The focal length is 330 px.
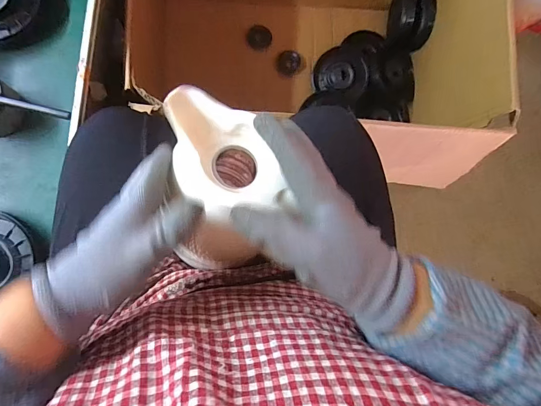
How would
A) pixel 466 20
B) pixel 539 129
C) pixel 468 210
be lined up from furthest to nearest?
pixel 539 129, pixel 468 210, pixel 466 20

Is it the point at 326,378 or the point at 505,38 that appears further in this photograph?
the point at 505,38

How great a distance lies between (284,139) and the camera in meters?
0.254

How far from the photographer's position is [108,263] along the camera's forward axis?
0.211 meters

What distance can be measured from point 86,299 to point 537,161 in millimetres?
2021

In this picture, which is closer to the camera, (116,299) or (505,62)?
(116,299)

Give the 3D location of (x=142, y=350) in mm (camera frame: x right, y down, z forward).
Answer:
(-88, 101, 223)

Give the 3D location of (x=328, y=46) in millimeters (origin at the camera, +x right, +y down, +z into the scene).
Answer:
(151, -418, 914)

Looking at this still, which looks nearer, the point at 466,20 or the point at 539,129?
the point at 466,20

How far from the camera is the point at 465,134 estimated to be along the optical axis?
626mm

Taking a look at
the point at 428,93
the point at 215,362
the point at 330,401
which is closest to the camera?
the point at 330,401

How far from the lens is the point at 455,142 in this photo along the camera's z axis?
0.647 m

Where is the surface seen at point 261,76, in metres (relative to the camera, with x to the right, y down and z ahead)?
(-0.027, -0.345, 0.914)

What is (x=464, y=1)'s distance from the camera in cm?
73.6

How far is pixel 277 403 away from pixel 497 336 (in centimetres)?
14.3

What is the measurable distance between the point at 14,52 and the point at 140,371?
476 millimetres

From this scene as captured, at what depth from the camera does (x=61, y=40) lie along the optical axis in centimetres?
44.4

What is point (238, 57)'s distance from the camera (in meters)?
0.903

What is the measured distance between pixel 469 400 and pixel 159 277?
300 mm

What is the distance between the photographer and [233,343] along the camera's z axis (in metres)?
0.243

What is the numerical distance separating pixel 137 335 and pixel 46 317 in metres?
0.068

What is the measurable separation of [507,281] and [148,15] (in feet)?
5.134

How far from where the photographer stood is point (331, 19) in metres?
0.938
